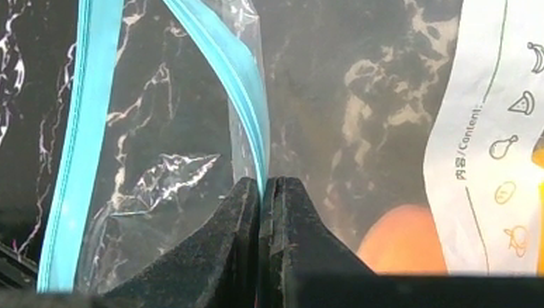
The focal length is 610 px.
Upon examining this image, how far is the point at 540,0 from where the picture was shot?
0.23m

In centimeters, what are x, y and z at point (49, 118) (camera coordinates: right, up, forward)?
(-17.4, 2.8, 48.5)

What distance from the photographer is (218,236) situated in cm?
10.7

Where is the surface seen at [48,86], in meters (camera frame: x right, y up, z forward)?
(-0.177, 0.054, 0.488)

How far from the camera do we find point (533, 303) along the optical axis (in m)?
0.03

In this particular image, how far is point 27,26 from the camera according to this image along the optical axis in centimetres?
50.3

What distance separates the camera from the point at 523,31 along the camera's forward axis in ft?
0.74

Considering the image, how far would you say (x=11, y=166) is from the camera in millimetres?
504

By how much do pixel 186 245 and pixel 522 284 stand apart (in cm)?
7.7

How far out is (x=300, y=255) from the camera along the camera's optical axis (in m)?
0.10

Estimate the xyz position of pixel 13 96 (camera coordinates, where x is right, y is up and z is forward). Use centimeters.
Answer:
(-21.2, 4.8, 50.7)

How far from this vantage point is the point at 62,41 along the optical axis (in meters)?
0.48

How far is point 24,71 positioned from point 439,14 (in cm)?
37.8

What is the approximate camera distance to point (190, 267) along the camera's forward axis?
9.2cm
